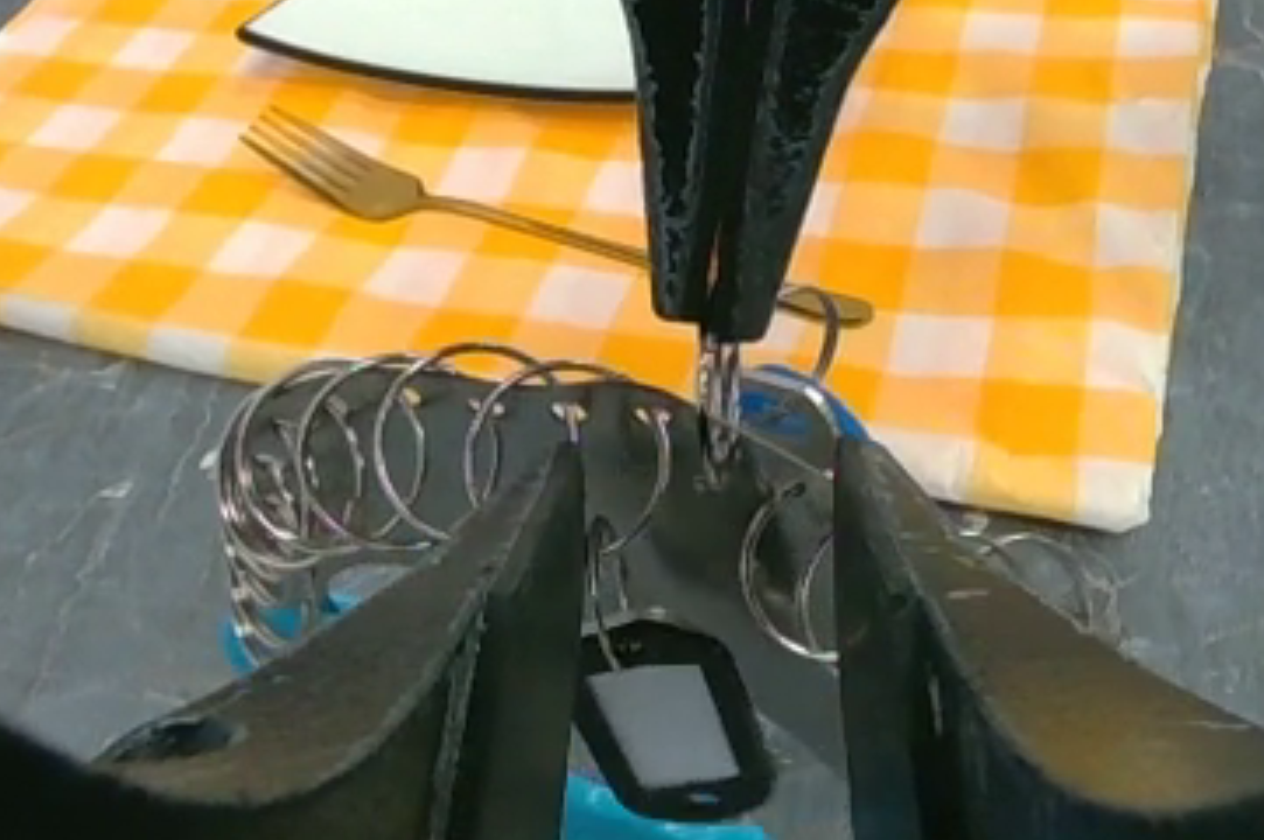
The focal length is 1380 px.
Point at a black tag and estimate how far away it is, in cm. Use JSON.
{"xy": [663, 712], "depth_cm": 16.9}
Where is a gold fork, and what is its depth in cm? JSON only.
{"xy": [313, 159], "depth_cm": 44.9}
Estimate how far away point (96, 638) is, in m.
0.328
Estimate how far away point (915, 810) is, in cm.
9.0
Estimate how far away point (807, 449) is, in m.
0.164
